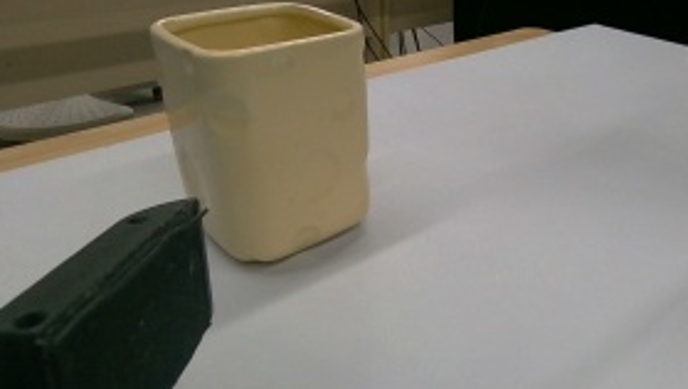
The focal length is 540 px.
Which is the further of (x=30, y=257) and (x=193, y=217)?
(x=30, y=257)

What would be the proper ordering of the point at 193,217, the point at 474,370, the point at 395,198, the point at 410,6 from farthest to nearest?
the point at 410,6 → the point at 395,198 → the point at 474,370 → the point at 193,217

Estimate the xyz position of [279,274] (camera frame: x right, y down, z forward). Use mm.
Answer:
(-31, 40, 272)

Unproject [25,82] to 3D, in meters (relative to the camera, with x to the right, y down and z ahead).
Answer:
(-0.732, -0.261, 1.325)

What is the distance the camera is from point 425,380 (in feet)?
0.684

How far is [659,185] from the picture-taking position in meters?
0.320

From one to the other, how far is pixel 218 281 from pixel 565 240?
7.15 inches

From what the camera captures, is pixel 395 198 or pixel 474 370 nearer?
pixel 474 370

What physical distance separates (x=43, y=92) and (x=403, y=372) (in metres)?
1.397

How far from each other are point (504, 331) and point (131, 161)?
28.1cm

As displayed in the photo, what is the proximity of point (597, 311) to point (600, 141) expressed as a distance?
19.0 centimetres

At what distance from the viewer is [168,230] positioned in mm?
82

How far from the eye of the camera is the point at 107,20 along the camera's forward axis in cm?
135.9

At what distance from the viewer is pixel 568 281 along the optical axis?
251mm

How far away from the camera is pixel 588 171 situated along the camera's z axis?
342 millimetres

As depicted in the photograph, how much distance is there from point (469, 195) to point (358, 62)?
0.393ft

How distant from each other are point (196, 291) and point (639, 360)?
0.194m

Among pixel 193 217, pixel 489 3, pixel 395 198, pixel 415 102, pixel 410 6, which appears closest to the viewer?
pixel 193 217

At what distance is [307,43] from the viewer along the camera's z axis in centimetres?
22.9

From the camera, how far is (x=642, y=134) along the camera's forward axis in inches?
15.23

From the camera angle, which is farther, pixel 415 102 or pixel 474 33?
pixel 474 33

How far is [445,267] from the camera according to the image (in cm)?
26.7

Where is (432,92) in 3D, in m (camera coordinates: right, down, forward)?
(0.082, -0.094, 0.482)
